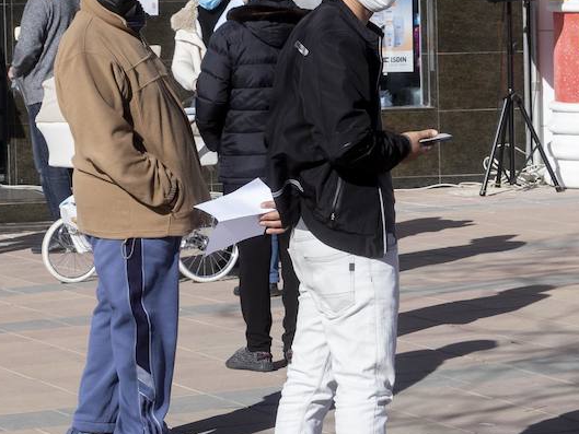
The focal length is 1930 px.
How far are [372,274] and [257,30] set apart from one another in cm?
344

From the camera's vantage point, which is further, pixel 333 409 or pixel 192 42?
pixel 192 42

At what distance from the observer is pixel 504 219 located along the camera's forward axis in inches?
552

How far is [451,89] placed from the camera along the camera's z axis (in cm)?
1636

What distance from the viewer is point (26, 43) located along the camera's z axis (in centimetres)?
1185

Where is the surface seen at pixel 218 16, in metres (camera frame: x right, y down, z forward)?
(-0.42, -1.17, 11.24)

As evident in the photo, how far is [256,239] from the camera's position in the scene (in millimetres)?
8810

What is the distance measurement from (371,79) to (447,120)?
1073 cm

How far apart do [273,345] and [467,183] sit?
742 centimetres

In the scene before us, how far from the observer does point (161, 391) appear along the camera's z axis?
698 centimetres

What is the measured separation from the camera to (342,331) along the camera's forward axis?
570 centimetres

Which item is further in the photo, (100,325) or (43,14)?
(43,14)

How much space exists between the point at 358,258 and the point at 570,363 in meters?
3.34

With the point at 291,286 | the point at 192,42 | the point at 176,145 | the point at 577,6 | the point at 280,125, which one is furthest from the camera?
the point at 577,6

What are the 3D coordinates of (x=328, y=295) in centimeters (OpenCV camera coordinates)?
(12, 23, 571)

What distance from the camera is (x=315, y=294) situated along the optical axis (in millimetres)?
5764

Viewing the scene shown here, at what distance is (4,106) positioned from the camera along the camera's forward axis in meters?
15.5

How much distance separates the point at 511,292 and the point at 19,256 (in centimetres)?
368

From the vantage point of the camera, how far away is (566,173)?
15750mm

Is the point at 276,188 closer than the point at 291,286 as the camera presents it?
Yes

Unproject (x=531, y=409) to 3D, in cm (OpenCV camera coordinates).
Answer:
(98, 78, 788)

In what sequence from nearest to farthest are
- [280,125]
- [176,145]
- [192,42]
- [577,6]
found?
[280,125] → [176,145] → [192,42] → [577,6]

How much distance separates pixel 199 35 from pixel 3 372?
3425 mm
